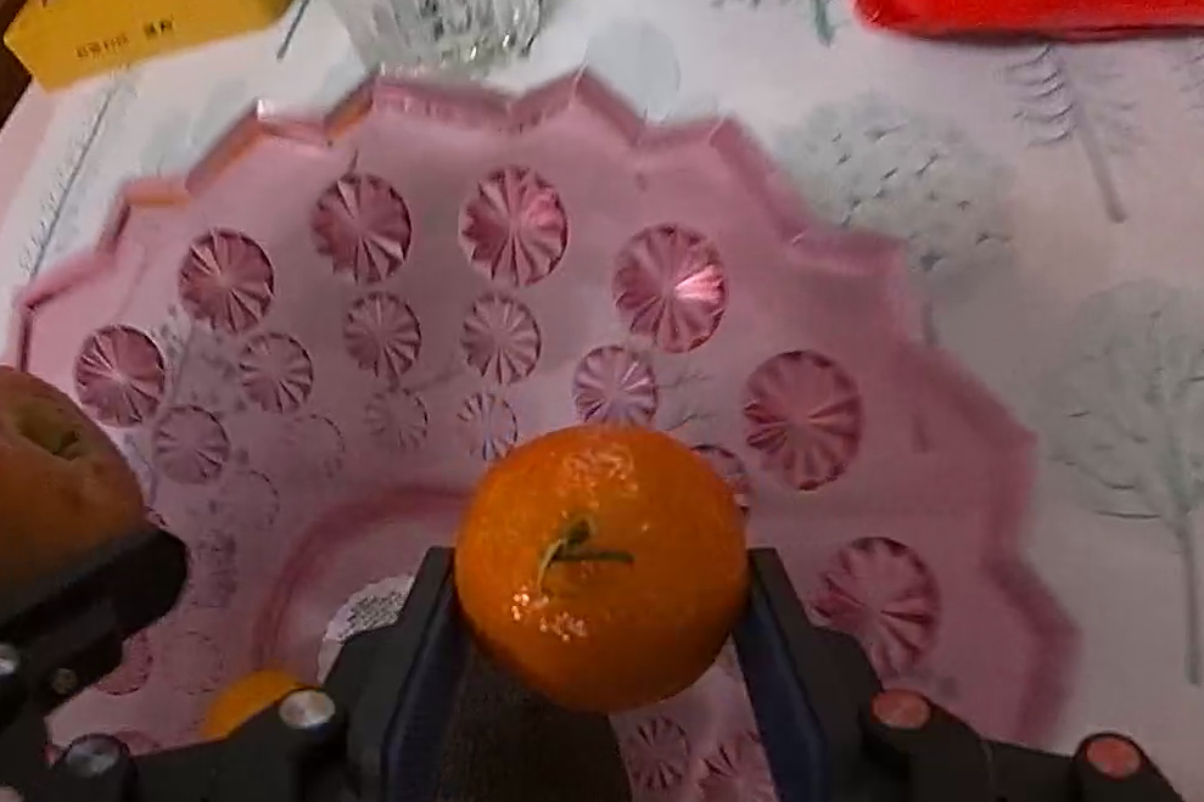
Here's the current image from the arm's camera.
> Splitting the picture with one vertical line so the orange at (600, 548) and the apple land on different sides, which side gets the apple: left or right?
Left
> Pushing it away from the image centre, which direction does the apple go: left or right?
Left
